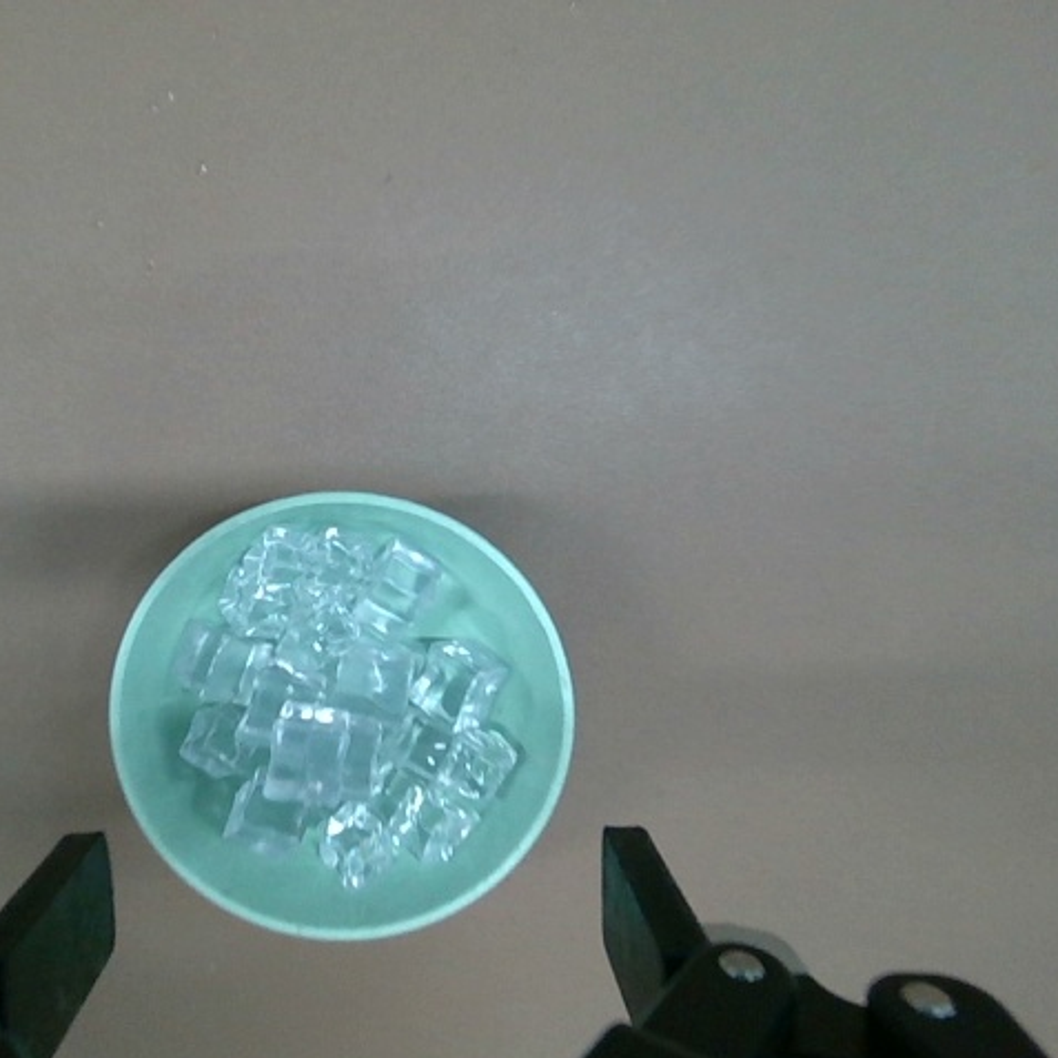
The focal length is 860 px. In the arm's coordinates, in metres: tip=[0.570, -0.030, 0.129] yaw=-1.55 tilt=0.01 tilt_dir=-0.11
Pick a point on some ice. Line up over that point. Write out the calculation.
Ice: at (338, 721)
Going straight down, the gripper lands at: (375, 684)
Gap right in the image ≈ -0.012 m
Gap up in the image ≈ -0.013 m
Image right, in the arm's axes = (cos(yaw), sin(yaw)) = (cos(-1.55), sin(-1.55)) = (0.021, -1.000)
Image up, in the arm's axes = (-sin(yaw), cos(yaw)) = (1.000, 0.021)
Move = gap right × image right + gap up × image up = -0.012 × (0.021, -1.000) + (-0.013) × (1.000, 0.021) = (-0.013, 0.012) m
New position = tip + move = (0.570, -0.030) + (-0.013, 0.012) = (0.557, -0.018) m
Length of the move = √((-0.013)² + 0.012²) = 0.018 m
Lined up already (within 0.02 m)? 0.018 < 0.02, so yes
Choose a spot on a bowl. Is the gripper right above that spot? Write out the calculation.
Bowl: at (147, 668)
Going straight down, the gripper lands at: (375, 684)
Gap right in the image ≈ -0.068 m
Gap up in the image ≈ 0.010 m
Image right, in the arm's axes = (cos(yaw), sin(yaw)) = (cos(-1.55), sin(-1.55)) = (0.021, -1.000)
Image up, in the arm's axes = (-sin(yaw), cos(yaw)) = (1.000, 0.021)
Move = gap right × image right + gap up × image up = -0.068 × (0.021, -1.000) + 0.010 × (1.000, 0.021) = (0.009, 0.068) m
New position = tip + move = (0.570, -0.030) + (0.009, 0.068) = (0.579, 0.038) m
Length of the move = √(0.009² + 0.068²) = 0.069 m
Lined up (within 0.02 m)? 0.069 ≥ 0.02, so no
